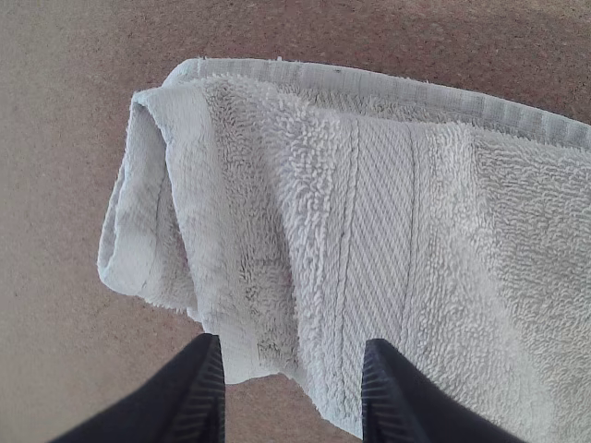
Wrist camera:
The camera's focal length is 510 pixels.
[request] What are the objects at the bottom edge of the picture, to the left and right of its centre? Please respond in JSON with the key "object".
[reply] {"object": "dark gripper fingers"}
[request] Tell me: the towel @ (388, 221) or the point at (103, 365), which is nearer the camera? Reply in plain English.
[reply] The nearer to the camera, of the towel @ (388, 221) and the point at (103, 365), is the towel @ (388, 221).
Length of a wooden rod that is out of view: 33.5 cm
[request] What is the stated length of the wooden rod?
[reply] The stated length of the wooden rod is 33.5 cm.
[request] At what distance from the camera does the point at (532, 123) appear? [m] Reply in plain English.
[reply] Seen from the camera, the point at (532, 123) lies at a depth of 0.156 metres.
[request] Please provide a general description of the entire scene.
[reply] A pale grey or white terry cloth with a ribbed band lies loosely folded and rumpled on a brown, speckled surface. Two dark gripper fingers extend into the view from the bottom edge. The cloth continues beyond the right side of the picture.
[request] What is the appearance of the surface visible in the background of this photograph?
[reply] The surface is brown and finely speckled.
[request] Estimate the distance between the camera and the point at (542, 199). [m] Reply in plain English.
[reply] The point at (542, 199) appears at a camera distance of 0.149 metres.
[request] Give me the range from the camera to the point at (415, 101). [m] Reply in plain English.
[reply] Seen from the camera, the point at (415, 101) lies at a depth of 0.164 metres.
